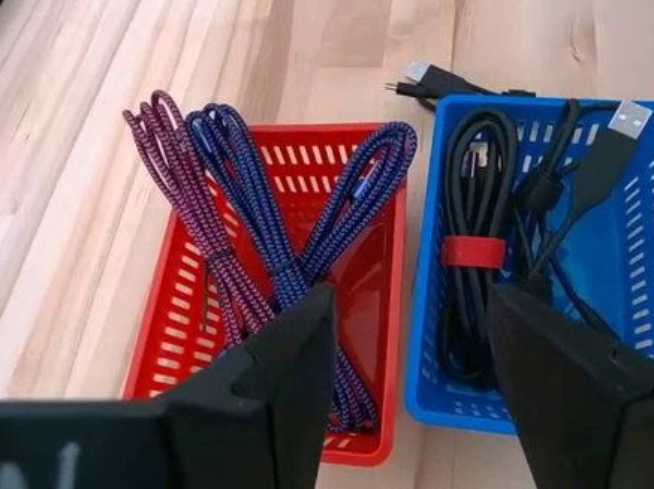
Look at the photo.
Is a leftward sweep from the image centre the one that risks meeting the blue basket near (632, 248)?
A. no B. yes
A

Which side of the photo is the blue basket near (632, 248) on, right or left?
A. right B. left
A

